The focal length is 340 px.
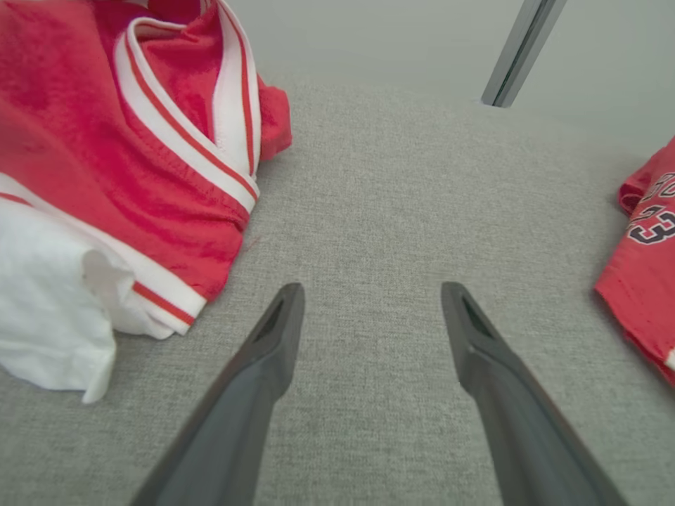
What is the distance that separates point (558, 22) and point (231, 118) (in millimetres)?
646

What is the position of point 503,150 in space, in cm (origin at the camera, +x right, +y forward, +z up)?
(13.8, 27.7, 8.6)

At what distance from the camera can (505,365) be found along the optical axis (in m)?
0.07

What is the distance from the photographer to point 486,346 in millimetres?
73

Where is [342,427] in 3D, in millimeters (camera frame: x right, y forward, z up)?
(2, 131, -68)

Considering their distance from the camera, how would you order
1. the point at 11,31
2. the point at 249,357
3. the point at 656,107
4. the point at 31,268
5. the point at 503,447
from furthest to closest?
the point at 656,107 > the point at 11,31 > the point at 31,268 > the point at 249,357 > the point at 503,447

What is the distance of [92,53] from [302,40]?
1.785 feet

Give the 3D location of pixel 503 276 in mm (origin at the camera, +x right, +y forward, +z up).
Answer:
(92, 182, -13)

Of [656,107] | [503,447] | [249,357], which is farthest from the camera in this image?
[656,107]

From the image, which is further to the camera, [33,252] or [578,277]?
[578,277]

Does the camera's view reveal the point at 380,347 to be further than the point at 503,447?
Yes

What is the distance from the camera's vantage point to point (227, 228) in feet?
0.55

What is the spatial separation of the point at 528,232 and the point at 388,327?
119 mm

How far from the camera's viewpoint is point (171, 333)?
144 millimetres

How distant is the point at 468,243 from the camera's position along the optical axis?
0.640 ft

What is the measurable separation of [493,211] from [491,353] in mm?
168

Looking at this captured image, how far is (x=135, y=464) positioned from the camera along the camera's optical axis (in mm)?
120

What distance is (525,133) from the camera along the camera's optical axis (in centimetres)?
31.5

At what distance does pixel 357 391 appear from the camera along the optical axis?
139mm

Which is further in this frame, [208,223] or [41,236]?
[208,223]

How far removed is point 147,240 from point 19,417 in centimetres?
7.4

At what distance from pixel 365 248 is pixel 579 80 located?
688mm

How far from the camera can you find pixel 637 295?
6.48 inches
